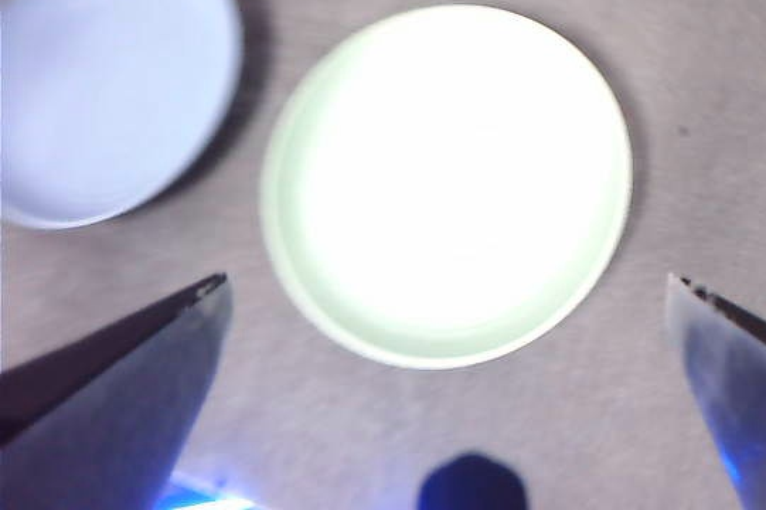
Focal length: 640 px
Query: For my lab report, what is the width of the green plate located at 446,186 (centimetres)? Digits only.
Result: 21.4
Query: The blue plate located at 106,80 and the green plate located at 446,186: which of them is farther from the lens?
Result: blue plate
